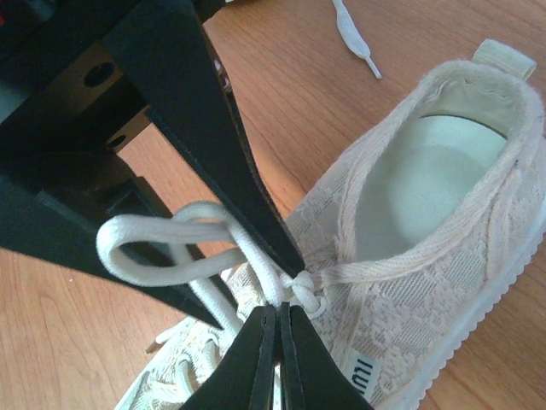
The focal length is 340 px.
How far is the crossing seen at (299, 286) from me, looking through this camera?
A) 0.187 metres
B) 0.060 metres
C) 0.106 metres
C) 0.106 metres
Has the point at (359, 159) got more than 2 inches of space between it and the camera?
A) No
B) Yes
B) Yes
